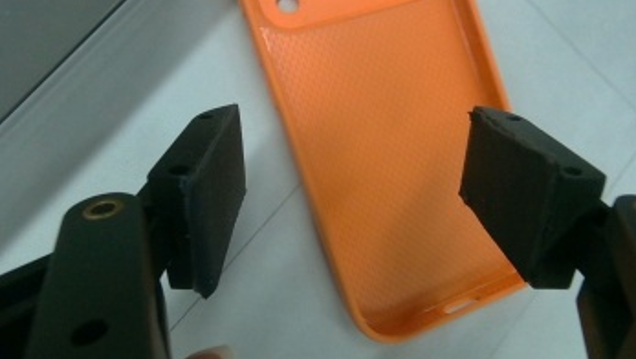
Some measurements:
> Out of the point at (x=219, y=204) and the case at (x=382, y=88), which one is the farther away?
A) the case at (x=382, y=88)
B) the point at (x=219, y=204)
A
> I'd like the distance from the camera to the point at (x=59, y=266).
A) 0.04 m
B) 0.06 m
B
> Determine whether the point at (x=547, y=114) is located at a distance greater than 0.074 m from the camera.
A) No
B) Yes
B
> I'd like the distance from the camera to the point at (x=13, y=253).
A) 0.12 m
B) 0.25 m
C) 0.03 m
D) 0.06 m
A
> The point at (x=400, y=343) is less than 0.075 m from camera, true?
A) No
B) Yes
A
